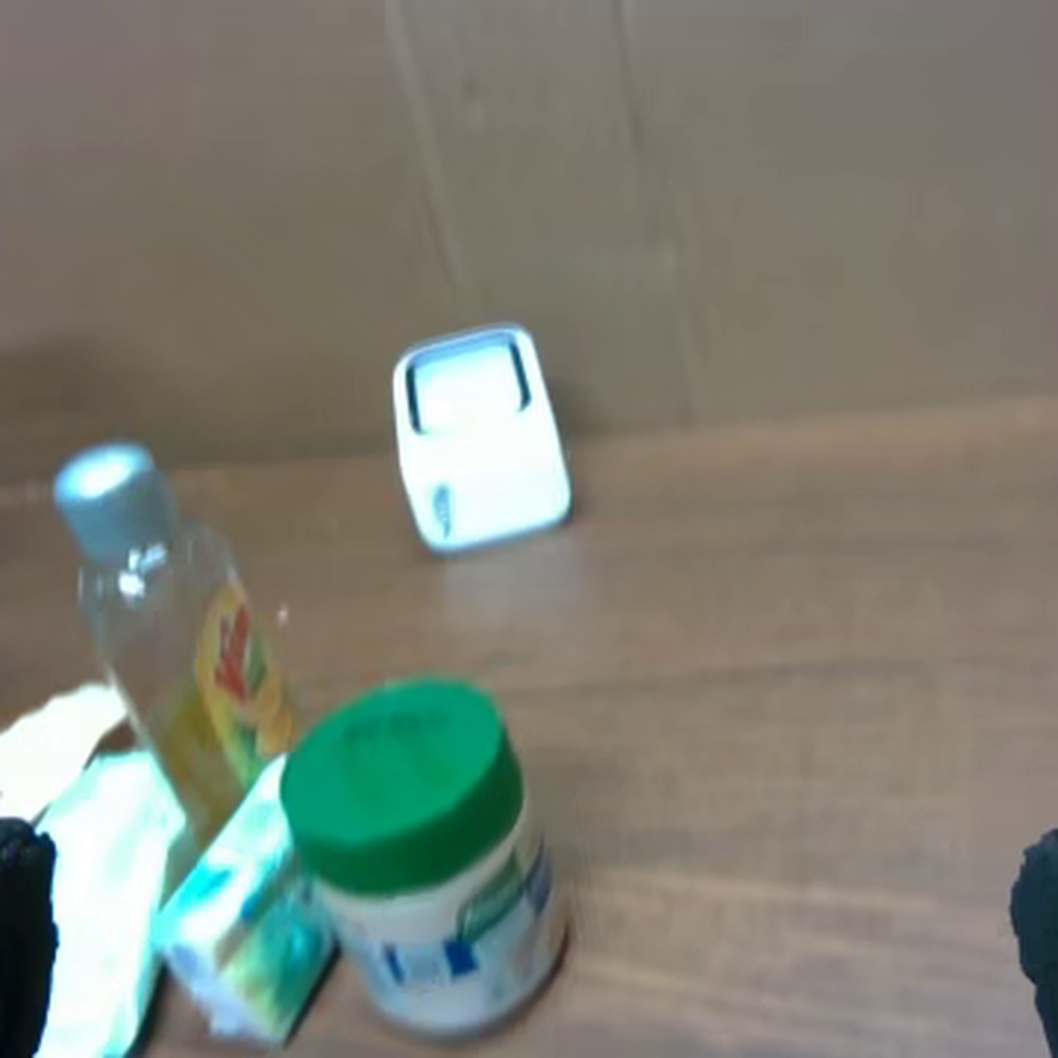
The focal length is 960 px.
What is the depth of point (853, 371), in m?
0.597
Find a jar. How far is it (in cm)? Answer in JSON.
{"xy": [418, 841], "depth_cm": 24.5}
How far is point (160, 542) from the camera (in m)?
0.303
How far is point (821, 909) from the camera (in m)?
0.291
